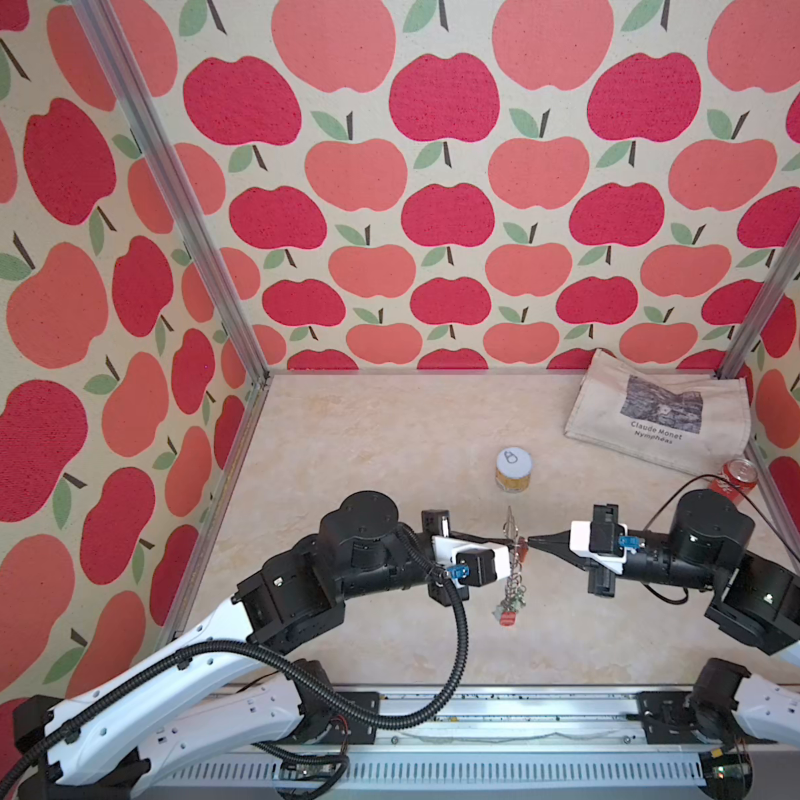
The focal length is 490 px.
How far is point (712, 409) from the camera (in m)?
1.047
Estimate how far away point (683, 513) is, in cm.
48.5
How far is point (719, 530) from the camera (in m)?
0.465
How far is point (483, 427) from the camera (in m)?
1.139
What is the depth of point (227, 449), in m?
1.152
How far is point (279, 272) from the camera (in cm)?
107.0
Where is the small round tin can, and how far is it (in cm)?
(514, 465), 99.5 cm
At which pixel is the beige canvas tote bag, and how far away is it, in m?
(695, 423), 1.019 m
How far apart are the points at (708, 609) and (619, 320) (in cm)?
79.5
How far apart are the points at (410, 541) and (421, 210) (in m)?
0.711
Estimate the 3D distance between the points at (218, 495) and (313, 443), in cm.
23.2
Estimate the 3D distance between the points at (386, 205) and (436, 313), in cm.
27.1
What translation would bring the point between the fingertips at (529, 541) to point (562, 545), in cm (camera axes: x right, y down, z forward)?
3.4, -0.3, -3.2
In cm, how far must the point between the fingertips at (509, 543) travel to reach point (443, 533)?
10.3
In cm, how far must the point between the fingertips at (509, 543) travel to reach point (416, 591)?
12.8
